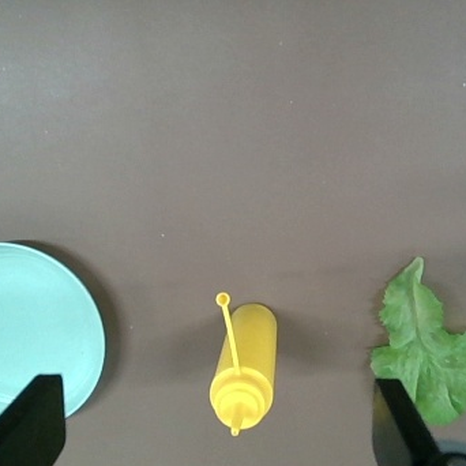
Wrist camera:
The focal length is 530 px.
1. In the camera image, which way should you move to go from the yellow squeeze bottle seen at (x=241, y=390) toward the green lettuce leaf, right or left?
right
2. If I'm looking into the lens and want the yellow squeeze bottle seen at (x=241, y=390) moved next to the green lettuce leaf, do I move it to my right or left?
left
